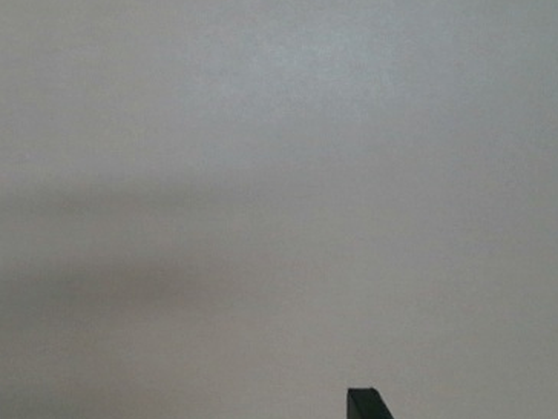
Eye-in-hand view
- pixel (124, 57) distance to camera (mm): 566
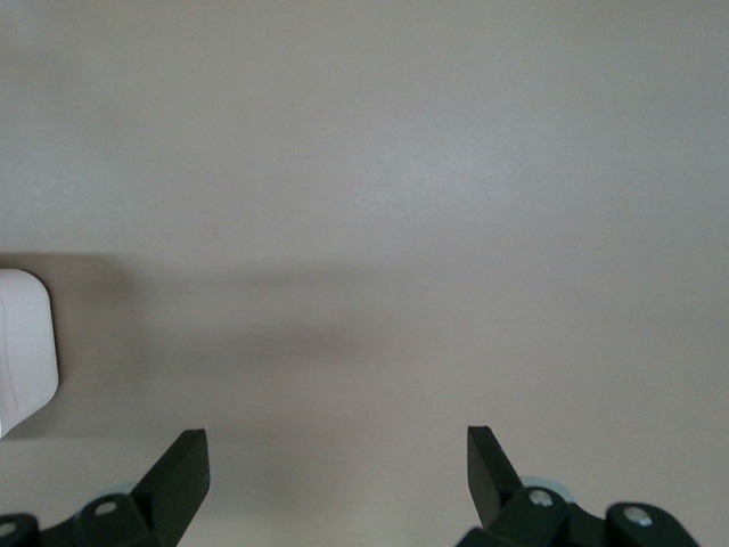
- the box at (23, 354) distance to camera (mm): 524
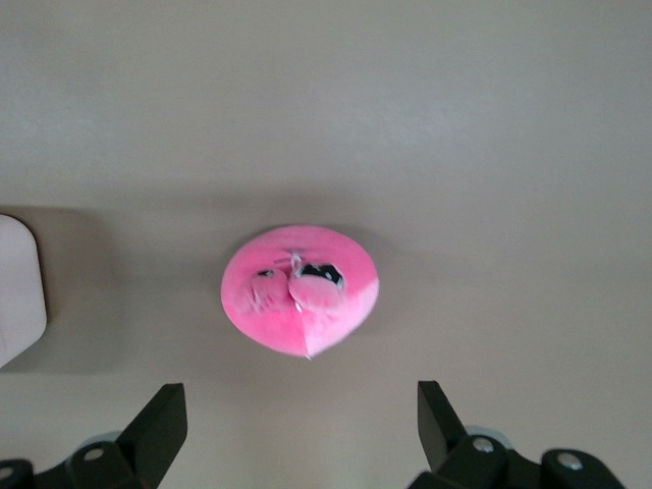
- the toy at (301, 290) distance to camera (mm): 380
